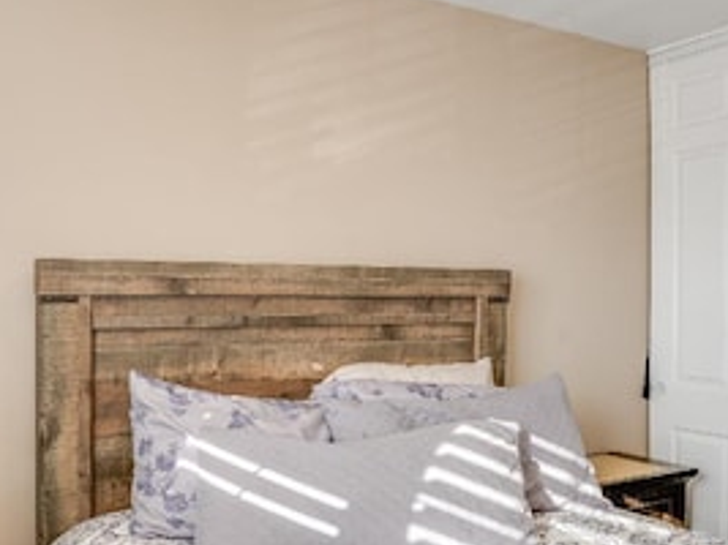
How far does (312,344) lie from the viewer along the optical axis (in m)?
2.74

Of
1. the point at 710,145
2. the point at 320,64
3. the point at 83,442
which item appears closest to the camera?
the point at 83,442

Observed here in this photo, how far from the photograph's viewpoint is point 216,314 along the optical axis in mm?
2566

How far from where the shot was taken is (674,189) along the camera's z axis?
3546 mm

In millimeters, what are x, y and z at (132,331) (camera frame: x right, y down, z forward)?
(-665, 171, 2429)

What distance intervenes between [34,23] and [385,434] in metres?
1.48

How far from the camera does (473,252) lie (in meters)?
3.15

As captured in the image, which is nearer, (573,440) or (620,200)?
(573,440)

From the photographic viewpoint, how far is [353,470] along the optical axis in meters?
1.89

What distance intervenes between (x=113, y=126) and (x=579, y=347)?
197cm

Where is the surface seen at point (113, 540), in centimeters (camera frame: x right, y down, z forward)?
(-60, 65, 202)

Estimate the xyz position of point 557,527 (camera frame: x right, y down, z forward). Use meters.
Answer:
(0.50, 0.66, 2.15)

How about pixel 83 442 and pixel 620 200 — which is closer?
pixel 83 442

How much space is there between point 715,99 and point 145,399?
2.52 meters

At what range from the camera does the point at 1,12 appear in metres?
2.33

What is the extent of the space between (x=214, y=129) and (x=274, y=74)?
0.28 metres

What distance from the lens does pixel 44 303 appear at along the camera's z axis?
2307mm

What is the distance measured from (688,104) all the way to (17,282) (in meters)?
2.66

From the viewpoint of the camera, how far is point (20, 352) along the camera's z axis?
2.31 m

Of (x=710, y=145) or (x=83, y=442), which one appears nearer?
(x=83, y=442)

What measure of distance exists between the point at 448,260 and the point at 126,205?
1.18 metres

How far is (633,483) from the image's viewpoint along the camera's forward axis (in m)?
2.96

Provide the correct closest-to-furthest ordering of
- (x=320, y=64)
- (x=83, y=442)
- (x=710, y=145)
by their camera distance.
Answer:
(x=83, y=442) → (x=320, y=64) → (x=710, y=145)
